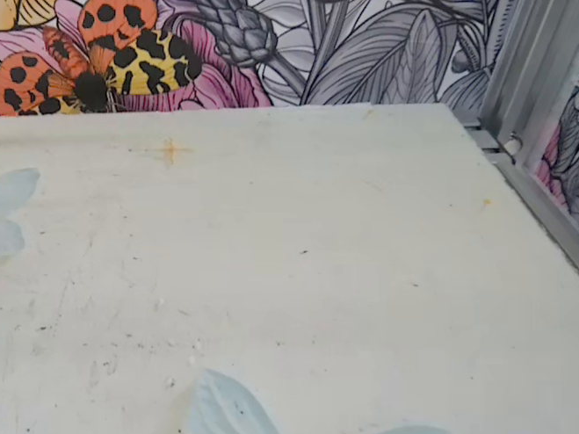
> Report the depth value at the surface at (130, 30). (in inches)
approx. 16.3 inches
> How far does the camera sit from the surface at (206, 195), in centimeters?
approx. 35.4 centimeters
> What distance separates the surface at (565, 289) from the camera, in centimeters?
approx. 32.9 centimeters
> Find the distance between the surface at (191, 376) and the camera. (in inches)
approx. 9.8 inches
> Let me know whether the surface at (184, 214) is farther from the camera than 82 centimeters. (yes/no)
no
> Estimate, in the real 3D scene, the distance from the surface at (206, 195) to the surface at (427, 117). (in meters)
approx. 0.180 meters
